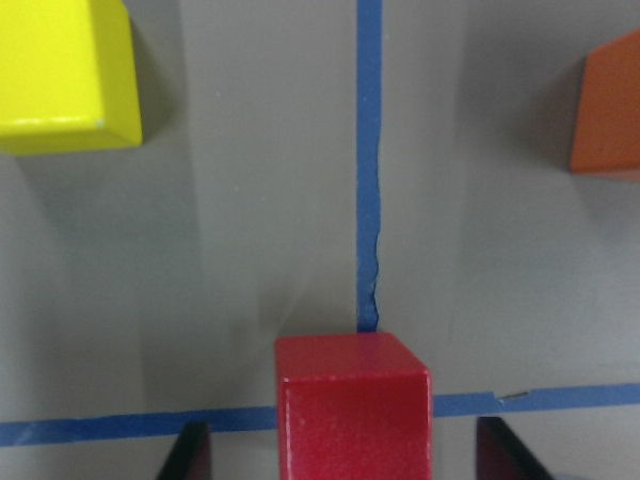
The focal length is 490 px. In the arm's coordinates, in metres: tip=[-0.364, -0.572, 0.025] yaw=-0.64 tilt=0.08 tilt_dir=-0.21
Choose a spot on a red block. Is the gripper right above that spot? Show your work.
Red block: pixel (352, 421)
Where the gripper would land: (339, 435)
Error right in the image ≈ 0.004 m
Error up in the image ≈ 0.005 m
Image right, in the arm's axes = (cos(yaw), sin(yaw)) = (cos(-0.64), sin(-0.64)) = (0.802, -0.597)
Image up, in the arm's axes = (-sin(yaw), cos(yaw)) = (0.597, 0.802)
Move = error right · image right + error up · image up = 0.004 · (0.802, -0.597) + 0.005 · (0.597, 0.802) = (0.006, 0.002) m
Goal = tip + move = (-0.364, -0.572) + (0.006, 0.002) = (-0.358, -0.570) m
Distance to move = √(0.006² + 0.002²) = 0.006 m
Lined up (within 0.02 m)? 0.006 < 0.02, so yes
